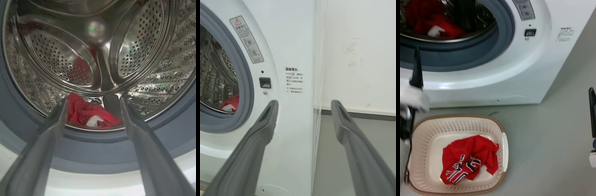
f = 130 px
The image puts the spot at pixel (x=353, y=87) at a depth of 83.1 cm.
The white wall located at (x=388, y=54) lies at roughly 69.8 cm from the camera.
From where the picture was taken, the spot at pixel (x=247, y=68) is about 26.8 cm away.
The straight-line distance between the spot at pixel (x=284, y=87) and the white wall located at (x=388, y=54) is 71.9 cm.
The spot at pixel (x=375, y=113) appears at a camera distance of 85.4 cm.
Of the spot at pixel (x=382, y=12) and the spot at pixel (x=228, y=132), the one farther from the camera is the spot at pixel (x=382, y=12).
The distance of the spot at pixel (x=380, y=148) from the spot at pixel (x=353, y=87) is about 37.1 cm.
